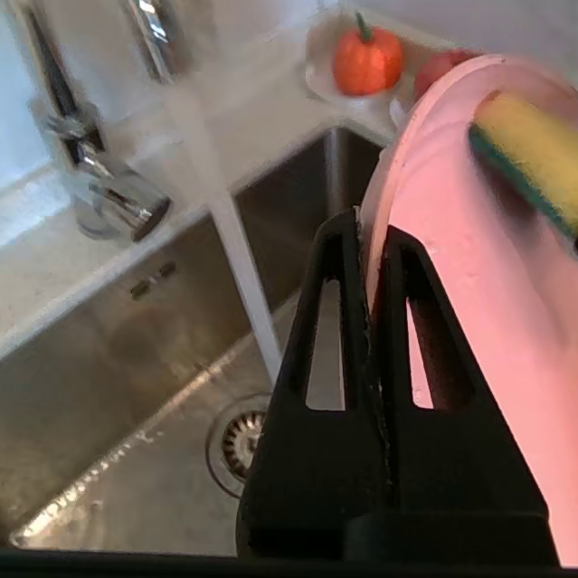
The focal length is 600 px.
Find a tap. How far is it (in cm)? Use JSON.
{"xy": [118, 201], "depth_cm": 44.0}
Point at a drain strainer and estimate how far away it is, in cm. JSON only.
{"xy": [235, 431], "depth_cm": 65.7}
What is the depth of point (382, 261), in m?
0.117
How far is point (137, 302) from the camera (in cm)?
55.0
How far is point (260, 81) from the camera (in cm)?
65.8
